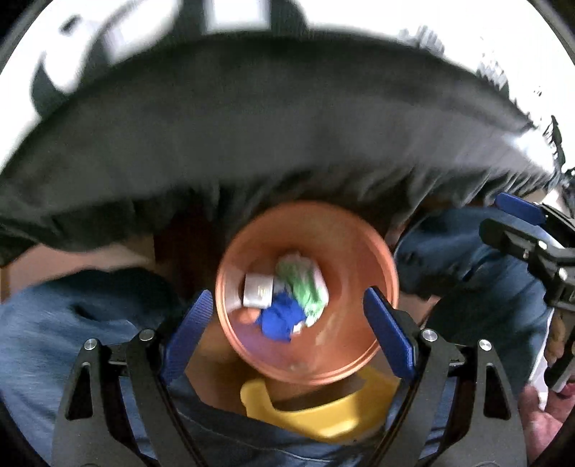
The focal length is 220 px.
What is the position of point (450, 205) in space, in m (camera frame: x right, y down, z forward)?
(0.326, -0.057, 0.358)

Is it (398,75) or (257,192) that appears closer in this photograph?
(398,75)

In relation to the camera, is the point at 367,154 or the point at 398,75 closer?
the point at 398,75

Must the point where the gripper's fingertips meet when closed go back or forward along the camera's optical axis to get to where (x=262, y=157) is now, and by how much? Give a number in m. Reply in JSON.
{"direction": "forward", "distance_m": 0.034}

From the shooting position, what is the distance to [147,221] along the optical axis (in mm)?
221

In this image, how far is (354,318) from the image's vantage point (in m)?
0.369

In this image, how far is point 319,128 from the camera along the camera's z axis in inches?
5.55

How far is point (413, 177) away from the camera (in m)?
0.240

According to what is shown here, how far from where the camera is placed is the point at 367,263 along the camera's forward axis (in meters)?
0.329

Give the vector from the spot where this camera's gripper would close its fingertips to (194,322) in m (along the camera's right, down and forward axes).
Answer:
(-0.043, 0.006, -0.042)

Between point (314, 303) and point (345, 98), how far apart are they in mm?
407

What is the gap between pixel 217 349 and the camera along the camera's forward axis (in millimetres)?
460

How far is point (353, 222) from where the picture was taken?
0.293 meters

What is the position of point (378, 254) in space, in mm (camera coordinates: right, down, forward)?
(127, 29, 296)

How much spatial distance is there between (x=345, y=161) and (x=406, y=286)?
13.14 inches

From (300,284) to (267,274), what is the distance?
0.074 m

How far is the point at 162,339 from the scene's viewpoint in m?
0.068

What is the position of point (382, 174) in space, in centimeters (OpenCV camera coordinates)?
(11.1, -7.0, 24.0)

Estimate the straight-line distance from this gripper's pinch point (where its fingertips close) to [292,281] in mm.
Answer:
345

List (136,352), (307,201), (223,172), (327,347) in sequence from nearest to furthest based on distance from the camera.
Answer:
(136,352)
(223,172)
(307,201)
(327,347)

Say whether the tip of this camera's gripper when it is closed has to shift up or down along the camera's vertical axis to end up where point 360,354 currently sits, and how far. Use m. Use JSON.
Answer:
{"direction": "down", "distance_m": 0.130}

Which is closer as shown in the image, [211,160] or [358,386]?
[211,160]

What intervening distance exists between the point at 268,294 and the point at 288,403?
0.299 metres

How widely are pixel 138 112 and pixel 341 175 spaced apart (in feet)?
0.680

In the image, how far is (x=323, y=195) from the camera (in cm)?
29.5

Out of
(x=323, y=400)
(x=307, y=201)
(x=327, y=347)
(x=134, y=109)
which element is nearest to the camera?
(x=134, y=109)

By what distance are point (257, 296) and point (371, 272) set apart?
233 mm
